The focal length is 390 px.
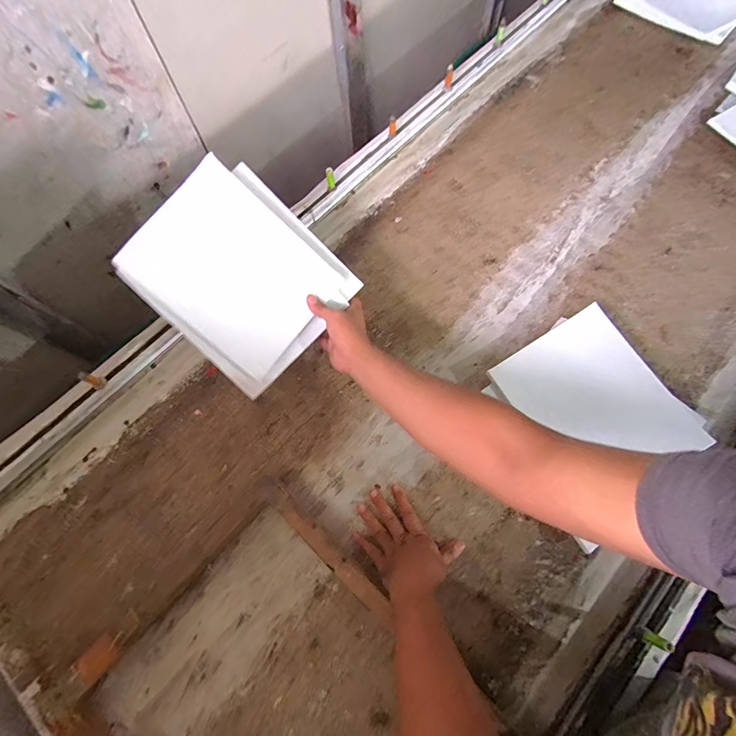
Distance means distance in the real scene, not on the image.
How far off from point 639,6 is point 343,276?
3.321 feet

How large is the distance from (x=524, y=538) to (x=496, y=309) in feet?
1.256

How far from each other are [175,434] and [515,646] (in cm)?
60.0

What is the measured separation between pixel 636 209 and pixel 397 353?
0.545 metres

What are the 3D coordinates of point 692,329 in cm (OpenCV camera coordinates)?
(55.0, -6.5, 65.6)

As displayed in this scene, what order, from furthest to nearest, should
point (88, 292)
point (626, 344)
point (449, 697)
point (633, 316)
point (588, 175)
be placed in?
point (88, 292) > point (588, 175) > point (633, 316) > point (626, 344) > point (449, 697)

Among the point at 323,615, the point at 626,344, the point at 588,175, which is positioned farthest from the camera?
the point at 588,175

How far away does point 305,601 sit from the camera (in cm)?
56.0

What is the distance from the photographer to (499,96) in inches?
32.88

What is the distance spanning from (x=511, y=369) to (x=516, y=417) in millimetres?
216

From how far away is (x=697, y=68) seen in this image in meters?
0.825

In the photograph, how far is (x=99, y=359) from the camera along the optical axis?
1.031 meters

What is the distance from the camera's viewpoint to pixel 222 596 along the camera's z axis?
56.1cm

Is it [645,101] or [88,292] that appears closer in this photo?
[645,101]

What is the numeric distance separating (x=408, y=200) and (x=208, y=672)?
856 mm

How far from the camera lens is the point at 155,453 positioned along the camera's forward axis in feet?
2.089

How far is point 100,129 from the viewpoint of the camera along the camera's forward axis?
742mm

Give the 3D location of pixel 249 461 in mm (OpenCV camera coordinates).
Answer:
(-193, 152, 633)

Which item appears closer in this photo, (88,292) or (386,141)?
(386,141)

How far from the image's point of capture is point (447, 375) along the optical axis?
0.667 metres

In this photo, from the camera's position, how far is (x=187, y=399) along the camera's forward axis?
67.2cm

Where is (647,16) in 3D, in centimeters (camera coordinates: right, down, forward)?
(65.1, -81.8, 90.1)

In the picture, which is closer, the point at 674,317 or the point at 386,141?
the point at 674,317
